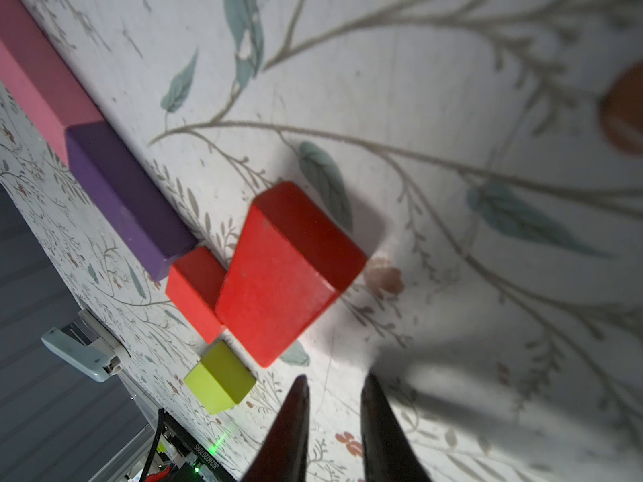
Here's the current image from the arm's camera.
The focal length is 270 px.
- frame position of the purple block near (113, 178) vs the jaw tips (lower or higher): higher
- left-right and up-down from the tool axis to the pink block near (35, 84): 11.5 centimetres to the left, 9.0 centimetres up
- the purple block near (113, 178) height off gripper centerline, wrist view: 5.9 centimetres up
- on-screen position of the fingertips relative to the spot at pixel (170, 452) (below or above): above
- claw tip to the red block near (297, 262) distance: 5.7 centimetres
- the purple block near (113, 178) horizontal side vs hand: left
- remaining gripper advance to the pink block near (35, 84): 5.1 centimetres
